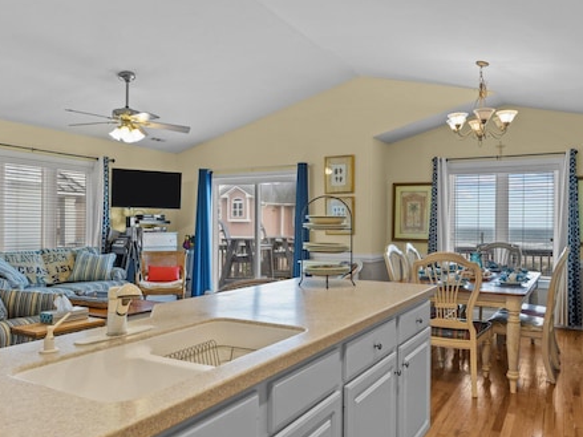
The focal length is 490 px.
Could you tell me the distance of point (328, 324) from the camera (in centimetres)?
171

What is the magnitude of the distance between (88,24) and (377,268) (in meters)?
4.28

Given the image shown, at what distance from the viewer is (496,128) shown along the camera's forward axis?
20.0 ft

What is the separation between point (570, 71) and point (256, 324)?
3.74 meters

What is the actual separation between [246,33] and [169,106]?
6.18 feet

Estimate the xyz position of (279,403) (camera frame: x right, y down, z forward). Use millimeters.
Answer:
(-31, 505, 1331)

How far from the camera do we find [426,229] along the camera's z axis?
6.57m

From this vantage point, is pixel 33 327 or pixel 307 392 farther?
pixel 33 327

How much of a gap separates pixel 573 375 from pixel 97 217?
617 centimetres

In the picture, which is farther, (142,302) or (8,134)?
(8,134)

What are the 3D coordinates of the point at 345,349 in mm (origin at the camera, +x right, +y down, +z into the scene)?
(196, 470, 1720)

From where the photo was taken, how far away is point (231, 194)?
785 cm

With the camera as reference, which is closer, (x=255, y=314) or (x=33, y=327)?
(x=255, y=314)

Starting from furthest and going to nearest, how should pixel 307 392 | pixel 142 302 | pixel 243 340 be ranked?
pixel 142 302, pixel 243 340, pixel 307 392

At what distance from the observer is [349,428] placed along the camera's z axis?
171 cm

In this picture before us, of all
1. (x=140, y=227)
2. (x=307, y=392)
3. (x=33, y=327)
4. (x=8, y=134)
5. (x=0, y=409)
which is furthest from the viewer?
(x=140, y=227)

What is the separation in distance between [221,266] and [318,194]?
7.22ft

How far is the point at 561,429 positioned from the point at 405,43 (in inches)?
129

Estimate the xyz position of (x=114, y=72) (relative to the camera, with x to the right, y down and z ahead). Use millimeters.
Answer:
(-1807, -1504, 5194)

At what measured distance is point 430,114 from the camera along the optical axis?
5.89m

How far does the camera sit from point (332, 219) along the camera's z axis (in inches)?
102

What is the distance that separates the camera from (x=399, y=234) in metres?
6.78

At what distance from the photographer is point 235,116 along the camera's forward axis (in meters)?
7.01
